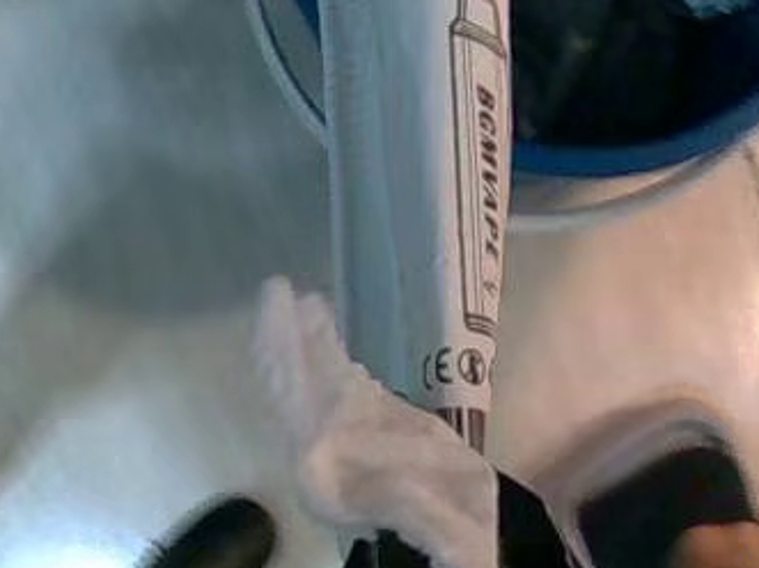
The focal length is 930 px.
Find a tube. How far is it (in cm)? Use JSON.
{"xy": [407, 83], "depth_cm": 13.1}
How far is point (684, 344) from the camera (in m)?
0.678
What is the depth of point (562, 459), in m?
0.659
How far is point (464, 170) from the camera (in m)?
0.126
